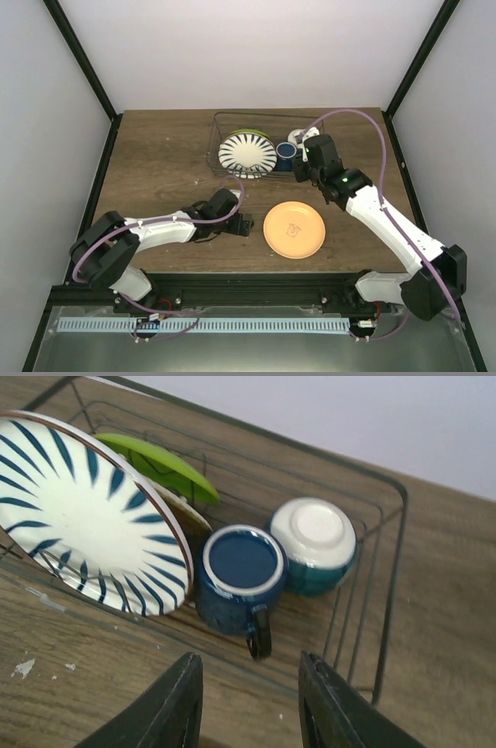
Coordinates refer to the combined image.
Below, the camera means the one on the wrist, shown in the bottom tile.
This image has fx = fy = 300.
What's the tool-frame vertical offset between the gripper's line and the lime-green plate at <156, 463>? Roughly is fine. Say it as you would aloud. Up three centimetres
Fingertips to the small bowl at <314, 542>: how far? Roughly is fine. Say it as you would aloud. Twenty-three centimetres
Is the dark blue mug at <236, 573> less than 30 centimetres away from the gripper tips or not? Yes
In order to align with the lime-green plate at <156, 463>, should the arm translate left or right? Left
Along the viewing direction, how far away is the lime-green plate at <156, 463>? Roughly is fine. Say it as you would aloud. Thirty-one centimetres
